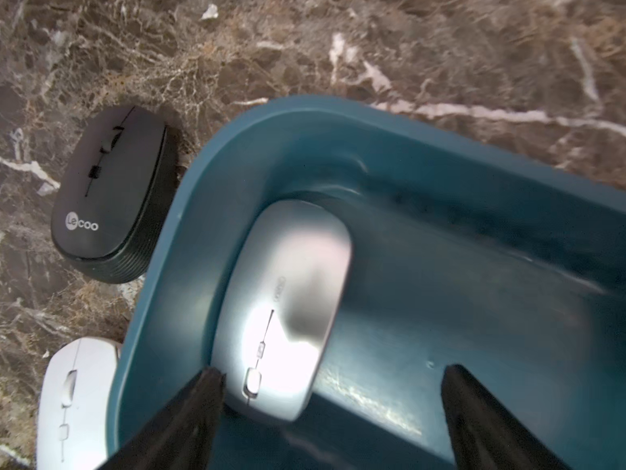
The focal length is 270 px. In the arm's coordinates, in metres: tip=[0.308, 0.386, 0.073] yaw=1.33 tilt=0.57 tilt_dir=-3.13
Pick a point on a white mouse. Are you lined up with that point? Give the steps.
White mouse: at (82, 366)
Where the gripper would land: (345, 336)
Gap right in the image ≈ -0.150 m
Gap up in the image ≈ -0.018 m
Image right, in the arm's axes = (cos(yaw), sin(yaw)) = (cos(1.33), sin(1.33)) = (0.238, 0.971)
Image up, in the arm's axes = (-sin(yaw), cos(yaw)) = (-0.971, 0.238)
Move = gap right × image right + gap up × image up = -0.150 × (0.238, 0.971) + (-0.018) × (-0.971, 0.238) = (-0.018, -0.150) m
New position = tip + move = (0.308, 0.386) + (-0.018, -0.150) = (0.290, 0.236) m
Distance to move = √((-0.018)² + (-0.150)²) = 0.151 m
Lined up (within 0.02 m)? 0.151 ≥ 0.02, so no
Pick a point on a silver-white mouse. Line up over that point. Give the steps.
Silver-white mouse: at (286, 282)
Where the gripper would land: (345, 336)
Gap right in the image ≈ -0.027 m
Gap up in the image ≈ 0.029 m
Image right, in the arm's axes = (cos(yaw), sin(yaw)) = (cos(1.33), sin(1.33)) = (0.238, 0.971)
Image up, in the arm's axes = (-sin(yaw), cos(yaw)) = (-0.971, 0.238)
Move = gap right × image right + gap up × image up = -0.027 × (0.238, 0.971) + 0.029 × (-0.971, 0.238) = (-0.035, -0.019) m
New position = tip + move = (0.308, 0.386) + (-0.035, -0.019) = (0.273, 0.367) m
Distance to move = √((-0.035)² + (-0.019)²) = 0.040 m
Already lined up (within 0.02 m)? 0.040 ≥ 0.02, so no
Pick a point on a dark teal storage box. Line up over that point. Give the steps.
Dark teal storage box: at (523, 273)
Where the gripper would land: (345, 336)
Gap right in the image ≈ 0.091 m
Gap up in the image ≈ 0.034 m
Image right, in the arm's axes = (cos(yaw), sin(yaw)) = (cos(1.33), sin(1.33)) = (0.238, 0.971)
Image up, in the arm's axes = (-sin(yaw), cos(yaw)) = (-0.971, 0.238)
Move = gap right × image right + gap up × image up = 0.091 × (0.238, 0.971) + 0.034 × (-0.971, 0.238) = (-0.011, 0.096) m
New position = tip + move = (0.308, 0.386) + (-0.011, 0.096) = (0.297, 0.482) m
Distance to move = √((-0.011)² + 0.096²) = 0.097 m
Already lined up (within 0.02 m)? 0.097 ≥ 0.02, so no
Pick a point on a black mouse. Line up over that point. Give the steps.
Black mouse: at (117, 188)
Where the gripper would land: (345, 336)
Gap right in the image ≈ -0.122 m
Gap up in the image ≈ 0.074 m
Image right, in the arm's axes = (cos(yaw), sin(yaw)) = (cos(1.33), sin(1.33)) = (0.238, 0.971)
Image up, in the arm's axes = (-sin(yaw), cos(yaw)) = (-0.971, 0.238)
Move = gap right × image right + gap up × image up = -0.122 × (0.238, 0.971) + 0.074 × (-0.971, 0.238) = (-0.101, -0.101) m
New position = tip + move = (0.308, 0.386) + (-0.101, -0.101) = (0.207, 0.285) m
Distance to move = √((-0.101)² + (-0.101)²) = 0.143 m
Already lined up (within 0.02 m)? 0.143 ≥ 0.02, so no
